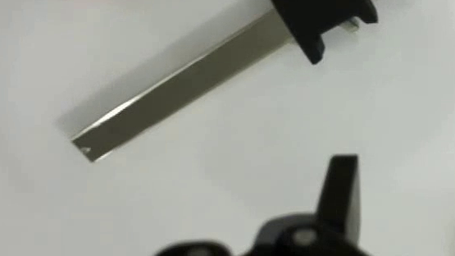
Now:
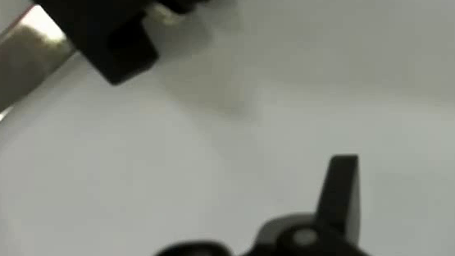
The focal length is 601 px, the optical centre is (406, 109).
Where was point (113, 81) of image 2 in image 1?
[313, 61]
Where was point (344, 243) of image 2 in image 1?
on the gripper
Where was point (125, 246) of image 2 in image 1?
[274, 166]
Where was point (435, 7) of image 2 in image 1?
out of view
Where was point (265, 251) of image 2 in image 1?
on the gripper
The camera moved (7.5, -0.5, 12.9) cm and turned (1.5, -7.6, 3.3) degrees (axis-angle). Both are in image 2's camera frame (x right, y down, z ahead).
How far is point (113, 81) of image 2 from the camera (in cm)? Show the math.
Match in image 1: (313, 61)
Lens distortion: small
Corrected for the turn = (313, 61) rotated by (-1.5, 7.6, -3.3) degrees = (391, 80)
Parallax in x = 391 - 113 = 278 px
Pixels from centre = 391 - 406 = -15 px
Depth = (focal length × move right - pixels from centre × move ahead) / parallax = (601 × 7.5 - (-15) × 12.9) / 278 = (4507.5 - (-193.5)) / 278 = 4701 / 278 = 16.9 cm
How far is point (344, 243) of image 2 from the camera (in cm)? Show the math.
Match in image 1: it moves with the camera, so can't triangulate
Depth ≈ 11.5 cm
